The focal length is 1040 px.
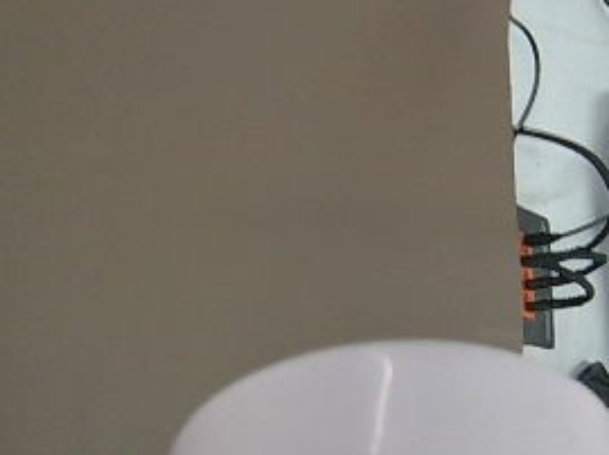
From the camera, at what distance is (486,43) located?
0.593m

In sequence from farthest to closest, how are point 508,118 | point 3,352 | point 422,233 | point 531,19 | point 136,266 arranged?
point 531,19 → point 508,118 → point 422,233 → point 136,266 → point 3,352

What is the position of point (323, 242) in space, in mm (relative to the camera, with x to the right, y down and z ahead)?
(9, 7, 510)

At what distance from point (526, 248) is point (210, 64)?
25.9cm

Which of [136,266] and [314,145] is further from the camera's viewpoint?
[314,145]

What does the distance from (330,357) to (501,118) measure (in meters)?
0.485

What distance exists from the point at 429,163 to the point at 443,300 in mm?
74

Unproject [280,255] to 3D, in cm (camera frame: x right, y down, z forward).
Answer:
(-1.1, 1.3, 49.5)

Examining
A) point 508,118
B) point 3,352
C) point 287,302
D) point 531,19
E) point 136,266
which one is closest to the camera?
point 3,352

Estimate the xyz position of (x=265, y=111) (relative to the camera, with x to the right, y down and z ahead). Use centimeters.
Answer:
(-1.9, -5.6, 50.8)

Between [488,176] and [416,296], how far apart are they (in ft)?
0.288

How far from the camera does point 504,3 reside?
605mm

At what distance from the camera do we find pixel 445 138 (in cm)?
56.4

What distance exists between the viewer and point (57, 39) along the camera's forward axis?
1.507ft

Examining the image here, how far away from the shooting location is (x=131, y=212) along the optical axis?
18.13 inches

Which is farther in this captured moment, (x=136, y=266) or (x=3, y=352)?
(x=136, y=266)

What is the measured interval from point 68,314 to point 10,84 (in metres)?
0.100

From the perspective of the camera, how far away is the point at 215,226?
480 mm

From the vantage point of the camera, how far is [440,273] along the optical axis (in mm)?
543

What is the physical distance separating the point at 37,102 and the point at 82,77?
2.5 cm

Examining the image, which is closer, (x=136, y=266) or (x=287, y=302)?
(x=136, y=266)

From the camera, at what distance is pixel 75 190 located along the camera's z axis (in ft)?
1.472

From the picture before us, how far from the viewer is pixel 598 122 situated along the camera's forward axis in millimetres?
784
